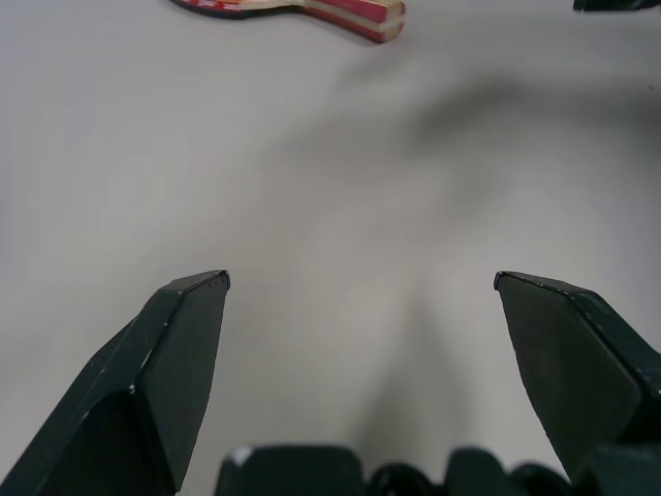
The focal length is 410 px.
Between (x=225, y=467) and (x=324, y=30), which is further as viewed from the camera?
(x=324, y=30)

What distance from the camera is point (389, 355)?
138 mm

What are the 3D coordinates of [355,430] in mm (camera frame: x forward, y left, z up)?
(122, -8, -55)

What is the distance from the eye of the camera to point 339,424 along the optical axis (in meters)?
0.123

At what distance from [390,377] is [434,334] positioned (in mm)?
23

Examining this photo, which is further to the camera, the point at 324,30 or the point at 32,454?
the point at 324,30

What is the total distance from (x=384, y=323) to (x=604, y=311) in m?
0.083

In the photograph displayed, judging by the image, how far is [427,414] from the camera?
4.89 inches

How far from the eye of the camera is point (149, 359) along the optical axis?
0.061 m

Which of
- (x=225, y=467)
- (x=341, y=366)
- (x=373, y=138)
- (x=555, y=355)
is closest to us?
(x=225, y=467)

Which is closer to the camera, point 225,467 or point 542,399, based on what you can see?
point 225,467

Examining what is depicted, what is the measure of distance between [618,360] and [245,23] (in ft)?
1.040

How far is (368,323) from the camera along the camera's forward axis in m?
0.146

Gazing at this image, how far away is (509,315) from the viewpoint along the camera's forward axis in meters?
0.099

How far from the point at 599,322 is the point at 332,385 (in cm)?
8.3

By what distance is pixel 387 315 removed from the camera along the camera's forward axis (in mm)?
148

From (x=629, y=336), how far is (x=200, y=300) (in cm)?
7.6

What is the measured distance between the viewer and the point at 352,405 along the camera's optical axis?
127 millimetres

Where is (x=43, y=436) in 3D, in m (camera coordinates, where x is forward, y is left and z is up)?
(0.054, 0.039, -0.025)

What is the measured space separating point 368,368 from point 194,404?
72 millimetres

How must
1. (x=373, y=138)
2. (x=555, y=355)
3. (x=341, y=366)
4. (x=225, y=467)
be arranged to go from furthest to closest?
(x=373, y=138), (x=341, y=366), (x=555, y=355), (x=225, y=467)

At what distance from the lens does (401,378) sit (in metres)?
0.133

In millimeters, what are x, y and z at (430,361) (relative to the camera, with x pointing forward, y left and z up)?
(136, -33, -37)
